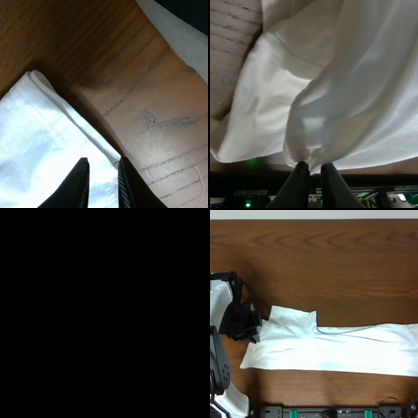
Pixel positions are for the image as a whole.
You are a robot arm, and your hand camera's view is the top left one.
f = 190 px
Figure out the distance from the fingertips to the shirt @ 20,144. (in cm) 8.1cm
